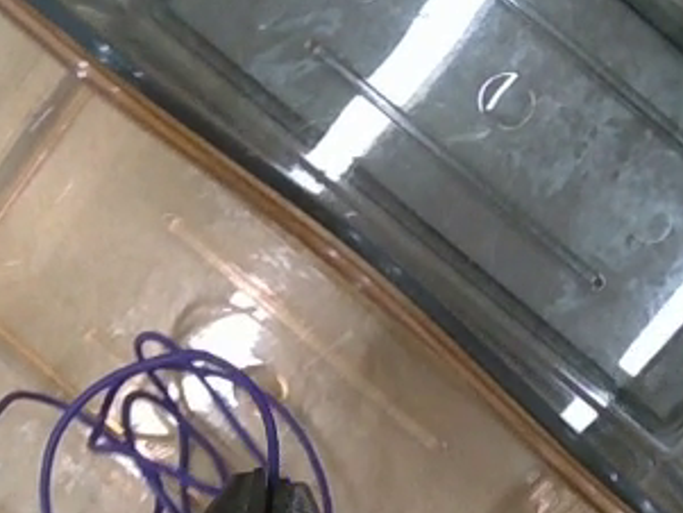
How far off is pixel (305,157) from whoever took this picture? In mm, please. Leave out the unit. 188
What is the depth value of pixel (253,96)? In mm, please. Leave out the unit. 188
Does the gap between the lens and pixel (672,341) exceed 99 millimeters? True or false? True.
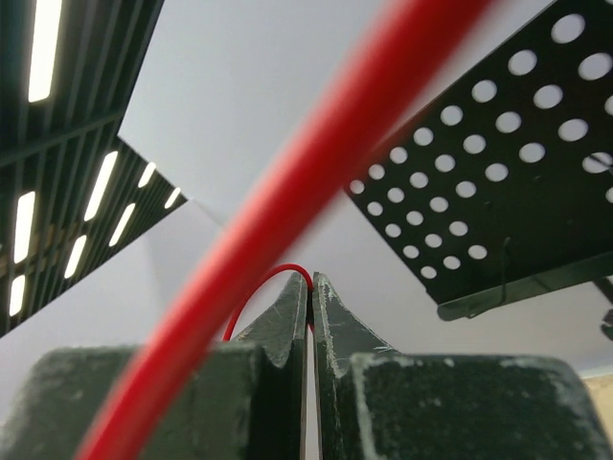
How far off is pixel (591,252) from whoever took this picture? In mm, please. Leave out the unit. 426
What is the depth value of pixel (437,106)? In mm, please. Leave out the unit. 429
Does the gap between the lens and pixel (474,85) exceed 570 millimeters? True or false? False.
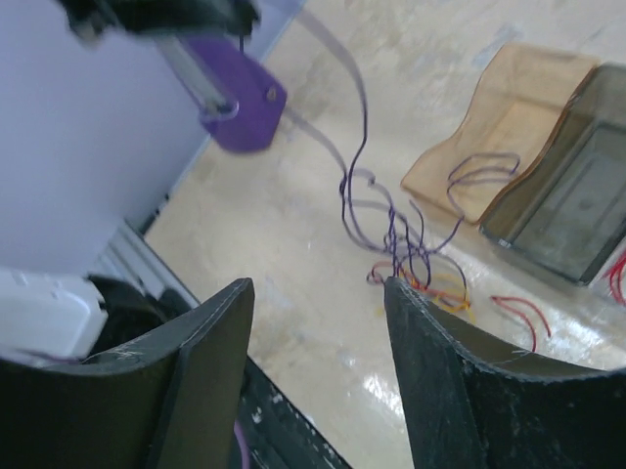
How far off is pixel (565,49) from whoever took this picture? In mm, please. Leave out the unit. 375
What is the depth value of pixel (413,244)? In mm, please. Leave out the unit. 385
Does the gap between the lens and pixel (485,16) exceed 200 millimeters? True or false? True.
